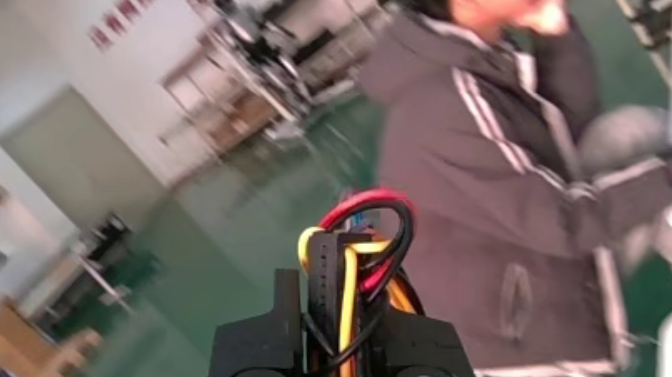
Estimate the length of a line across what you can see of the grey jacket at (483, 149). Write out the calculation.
Physical span: about 71.2 cm
Endpoints: (383, 33), (622, 310)
Apparent span = sqrt((622 - 383)^2 + (310 - 33)^2) = 366 px
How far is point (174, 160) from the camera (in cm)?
868.1
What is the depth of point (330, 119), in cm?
670.3
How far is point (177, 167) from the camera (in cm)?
869.6
